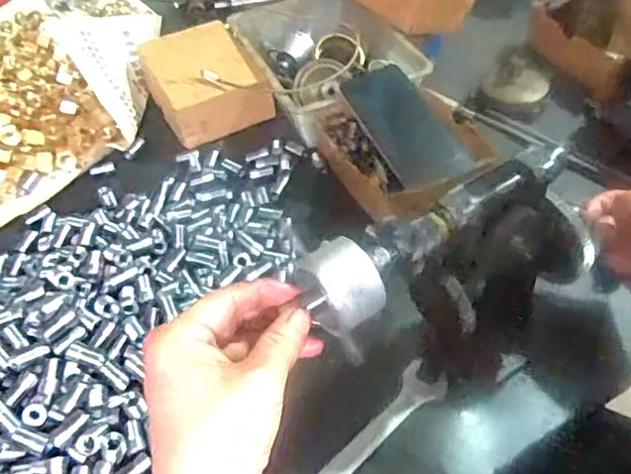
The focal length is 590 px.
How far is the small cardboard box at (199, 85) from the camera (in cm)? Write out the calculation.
Edges: (185, 29), (229, 137)
Physical size ~ 14.3 cm
Size in the image = sqrt((229 - 185)**2 + (137 - 29)**2) = 117 px
Distance from the camera = focal length * physical size / size in the image = 590 * 14.3 / 117 = 72.1 cm
